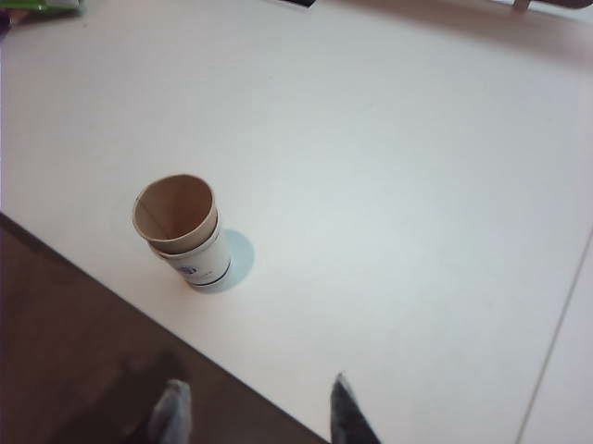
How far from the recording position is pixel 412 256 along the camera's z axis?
1.539 ft

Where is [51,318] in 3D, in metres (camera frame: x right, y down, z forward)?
(-0.694, 0.272, 1.173)

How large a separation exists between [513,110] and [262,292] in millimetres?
417

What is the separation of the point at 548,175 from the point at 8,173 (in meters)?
0.716

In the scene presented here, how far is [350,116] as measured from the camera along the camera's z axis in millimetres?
596

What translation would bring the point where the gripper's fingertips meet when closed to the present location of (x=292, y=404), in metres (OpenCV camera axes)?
(0.000, 0.136, 0.301)

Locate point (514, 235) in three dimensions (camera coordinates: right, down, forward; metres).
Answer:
(0.237, 0.016, 0.472)

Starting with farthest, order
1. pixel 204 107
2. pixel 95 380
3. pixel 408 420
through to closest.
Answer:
pixel 95 380 → pixel 204 107 → pixel 408 420

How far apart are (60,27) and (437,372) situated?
865mm

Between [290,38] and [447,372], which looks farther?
[290,38]

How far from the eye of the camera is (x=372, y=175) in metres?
0.536

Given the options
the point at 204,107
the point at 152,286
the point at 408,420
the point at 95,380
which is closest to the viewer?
the point at 408,420

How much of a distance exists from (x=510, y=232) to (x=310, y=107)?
0.315m

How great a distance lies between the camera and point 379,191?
521 millimetres

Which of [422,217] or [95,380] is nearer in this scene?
[422,217]

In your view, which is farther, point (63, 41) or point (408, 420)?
point (63, 41)

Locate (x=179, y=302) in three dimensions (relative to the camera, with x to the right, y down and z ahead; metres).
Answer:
(-0.135, 0.090, 0.464)

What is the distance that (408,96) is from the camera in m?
0.607

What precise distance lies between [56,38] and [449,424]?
870 mm

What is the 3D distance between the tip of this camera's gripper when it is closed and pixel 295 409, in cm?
32.9

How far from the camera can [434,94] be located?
1.983 ft

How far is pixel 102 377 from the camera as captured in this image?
42.44 inches

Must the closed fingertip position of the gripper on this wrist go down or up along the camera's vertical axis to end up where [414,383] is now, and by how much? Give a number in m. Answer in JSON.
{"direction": "down", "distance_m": 0.116}

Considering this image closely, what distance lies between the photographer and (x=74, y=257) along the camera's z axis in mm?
507

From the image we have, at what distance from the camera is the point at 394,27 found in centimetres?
69.7

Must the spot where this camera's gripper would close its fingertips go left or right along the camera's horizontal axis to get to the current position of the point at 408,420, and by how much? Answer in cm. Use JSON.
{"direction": "right", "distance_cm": 10.5}

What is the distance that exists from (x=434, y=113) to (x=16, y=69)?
70.2 cm
